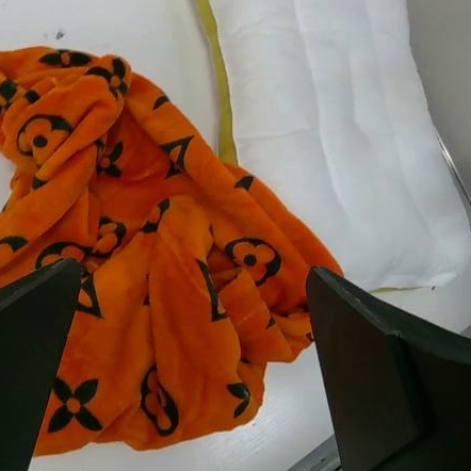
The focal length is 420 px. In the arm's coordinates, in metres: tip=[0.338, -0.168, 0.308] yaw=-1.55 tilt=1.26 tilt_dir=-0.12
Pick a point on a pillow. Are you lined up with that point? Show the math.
Pillow: at (327, 120)
Spot straight below the gripper: (90, 329)
Gap right in the picture ≈ 0.239 m
Gap up in the picture ≈ 0.243 m
Picture right, in the arm's axes = (cos(yaw), sin(yaw)) = (cos(-1.55), sin(-1.55)) = (0.021, -1.000)
Picture up, in the arm's axes = (-sin(yaw), cos(yaw)) = (1.000, 0.021)
Move = gap right × picture right + gap up × picture up = 0.239 × (0.021, -1.000) + 0.243 × (1.000, 0.021) = (0.248, -0.234) m
New position = tip + move = (0.338, -0.168) + (0.248, -0.234) = (0.586, -0.402) m
Length of the move = √(0.248² + (-0.234)²) = 0.341 m
Lined up (within 0.02 m)? 0.341 ≥ 0.02, so no
